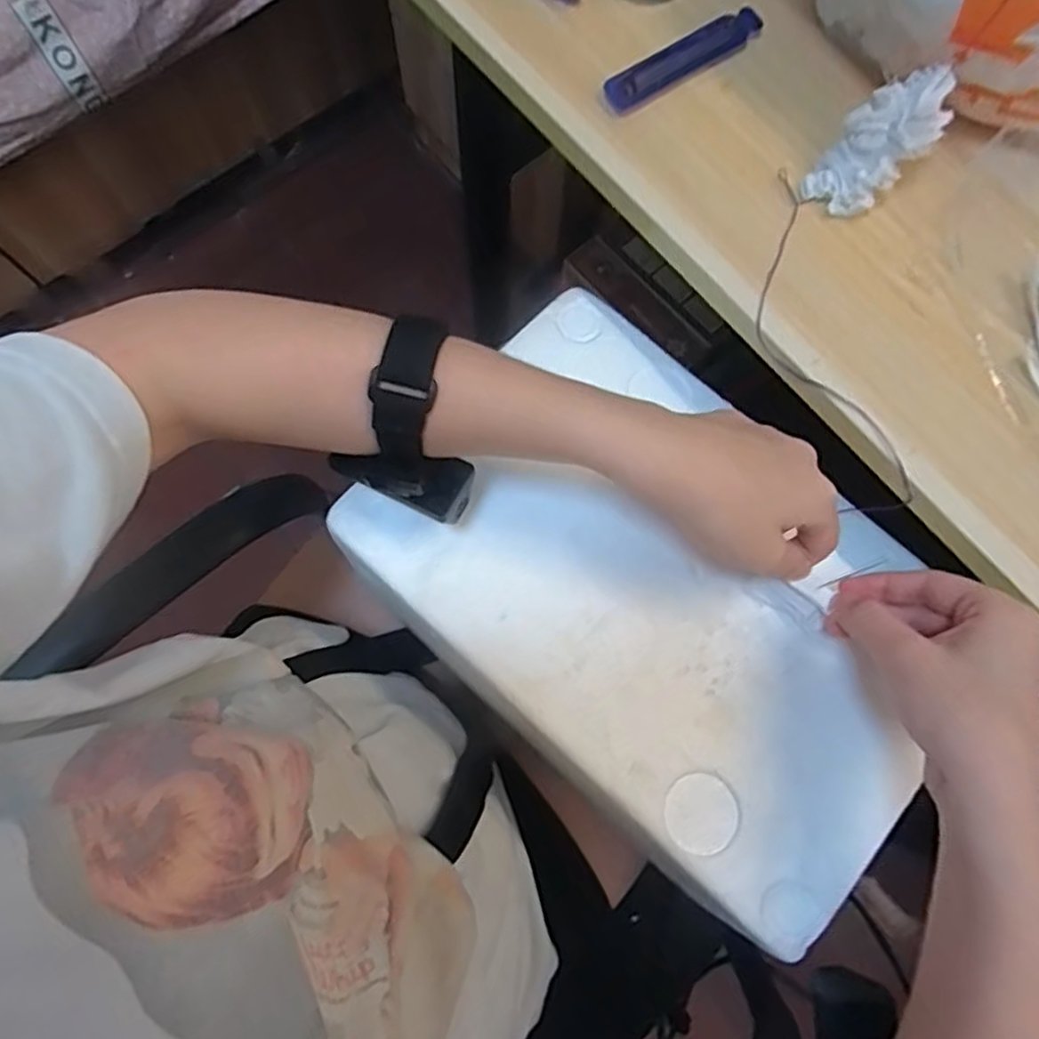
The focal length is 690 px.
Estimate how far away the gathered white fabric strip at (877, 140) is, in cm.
35.8
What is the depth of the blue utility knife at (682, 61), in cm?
39.2
